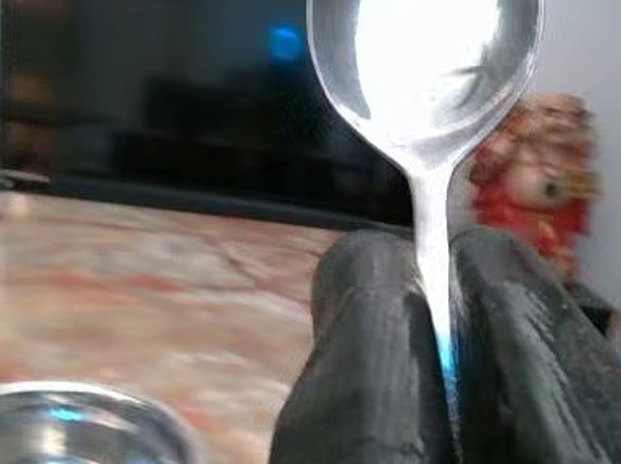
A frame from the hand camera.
Give me the range from the camera to the spoon at (426, 15).
Answer: Maybe 4.4 inches.
Need the closer of pixel (257, 414) and pixel (155, 311) to the camera.
Answer: Pixel (257, 414) is closer.
Would you say pixel (258, 306) is behind pixel (39, 406), depth-wise, from the camera's view?
Answer: yes
What distance separates pixel (125, 323) from the camera?
Answer: 22.1 inches or so.
which of pixel (175, 219) and pixel (242, 295) does the camera see from farther away
Answer: Pixel (175, 219), I'd say.
